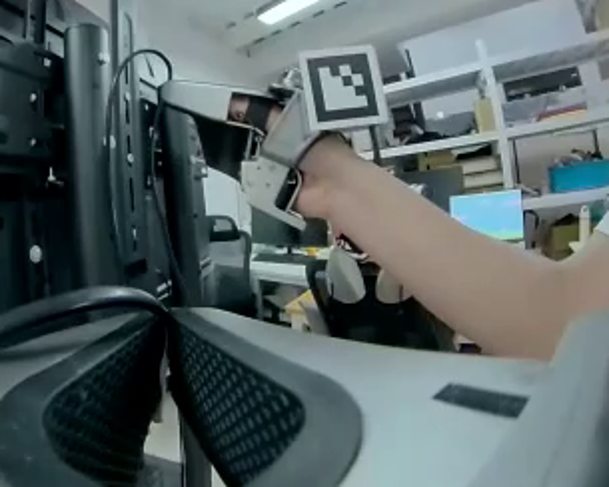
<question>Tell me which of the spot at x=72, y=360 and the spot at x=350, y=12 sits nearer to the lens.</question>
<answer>the spot at x=72, y=360</answer>
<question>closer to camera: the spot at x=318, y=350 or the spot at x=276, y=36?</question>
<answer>the spot at x=318, y=350</answer>
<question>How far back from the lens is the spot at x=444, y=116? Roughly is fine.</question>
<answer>around 3.7 meters</answer>
